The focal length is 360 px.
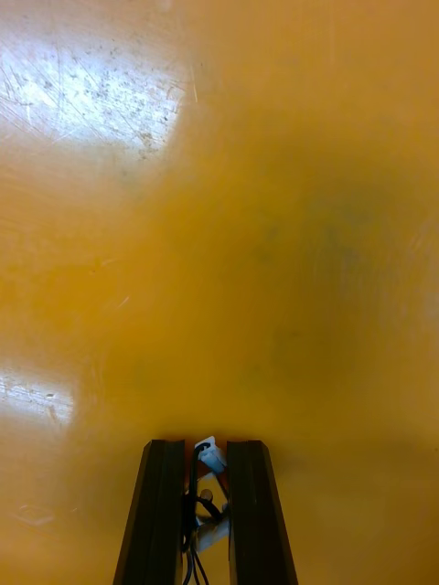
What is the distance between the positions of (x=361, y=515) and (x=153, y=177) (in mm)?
114

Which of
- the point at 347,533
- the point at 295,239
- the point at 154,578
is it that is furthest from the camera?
the point at 347,533

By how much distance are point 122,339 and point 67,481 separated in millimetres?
49

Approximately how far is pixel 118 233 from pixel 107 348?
0.03 meters

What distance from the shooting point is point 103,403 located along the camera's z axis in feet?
0.32

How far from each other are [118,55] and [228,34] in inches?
0.92

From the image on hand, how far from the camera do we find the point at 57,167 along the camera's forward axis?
0.264 ft

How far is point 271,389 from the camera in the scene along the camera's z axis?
96 millimetres

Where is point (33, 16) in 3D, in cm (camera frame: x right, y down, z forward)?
(-3.6, -5.5, 7.3)

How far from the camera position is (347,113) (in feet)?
0.26

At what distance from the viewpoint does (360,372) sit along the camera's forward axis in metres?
0.10

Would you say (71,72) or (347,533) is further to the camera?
(347,533)

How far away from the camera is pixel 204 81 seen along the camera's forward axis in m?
0.08

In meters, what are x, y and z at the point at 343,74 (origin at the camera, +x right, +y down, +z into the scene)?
(0.029, -0.045, 0.077)

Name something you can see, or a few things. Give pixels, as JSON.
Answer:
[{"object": "thin black cable", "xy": [194, 473]}]

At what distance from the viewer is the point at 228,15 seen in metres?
0.07

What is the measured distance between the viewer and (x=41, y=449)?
100 mm

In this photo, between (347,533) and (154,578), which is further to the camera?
(347,533)
